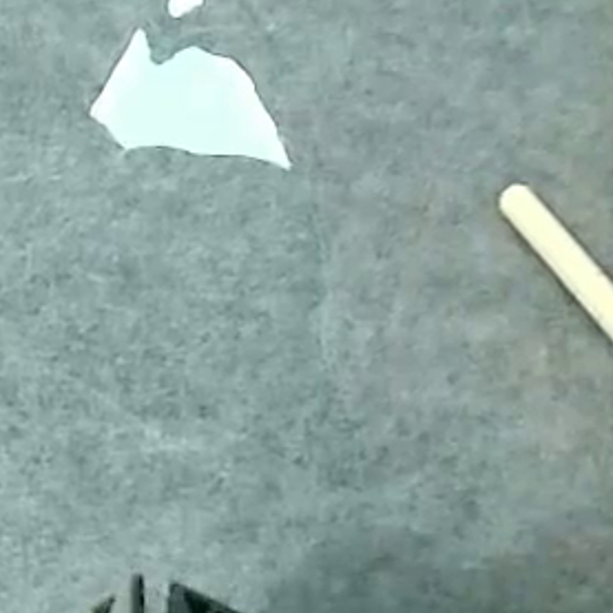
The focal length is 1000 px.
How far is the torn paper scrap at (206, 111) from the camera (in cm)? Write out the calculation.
Actual span ≈ 3.0 cm
Endpoints: (108, 81), (277, 133)
Span in pixels = √((277 - 108)² + (133 - 81)²) = 177 px
Depth = focal length · actual span / span in pixels = 1000 · 3.0 / 177 = 16.9 cm
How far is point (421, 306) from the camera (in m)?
0.148
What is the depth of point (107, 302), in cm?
15.8
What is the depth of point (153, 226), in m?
0.159
